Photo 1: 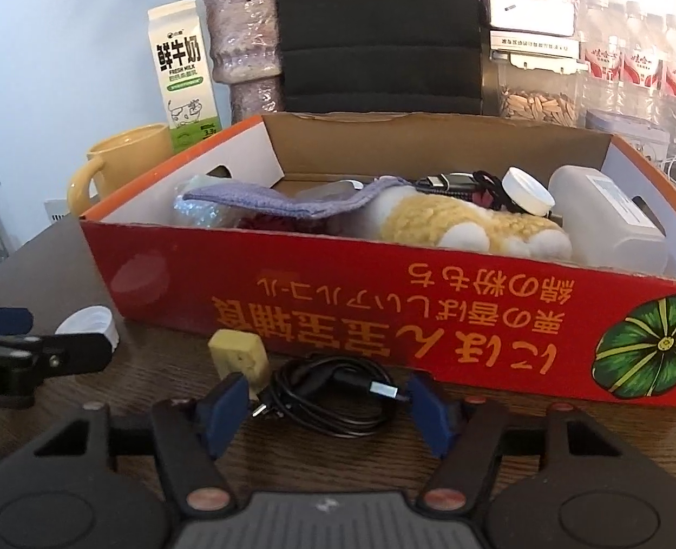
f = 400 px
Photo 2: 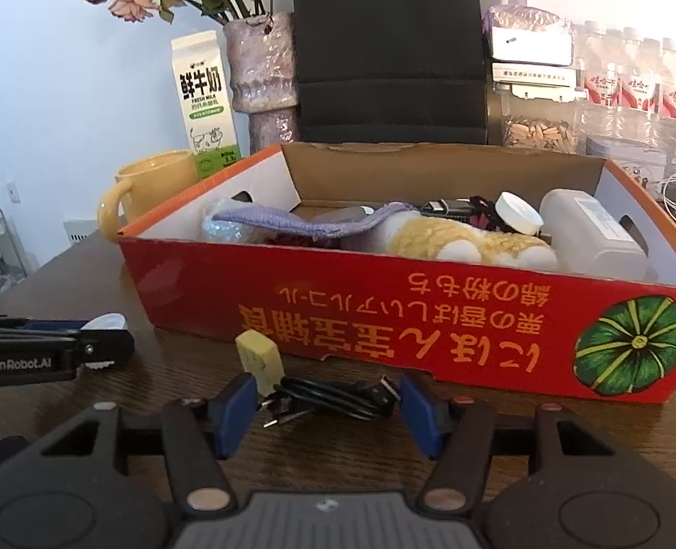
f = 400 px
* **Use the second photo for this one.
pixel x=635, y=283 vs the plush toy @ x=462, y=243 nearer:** Pixel x=635, y=283.
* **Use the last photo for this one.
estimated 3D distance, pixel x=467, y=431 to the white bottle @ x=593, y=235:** 0.157 m.
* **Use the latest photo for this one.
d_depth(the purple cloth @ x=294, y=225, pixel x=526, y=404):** 0.051 m.
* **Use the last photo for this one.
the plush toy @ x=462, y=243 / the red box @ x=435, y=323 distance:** 0.042 m.
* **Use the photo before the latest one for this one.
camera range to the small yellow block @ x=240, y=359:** 0.158 m.
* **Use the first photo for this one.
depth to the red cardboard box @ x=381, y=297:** 0.151 m.
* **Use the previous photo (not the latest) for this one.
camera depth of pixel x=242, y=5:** 0.440 m.
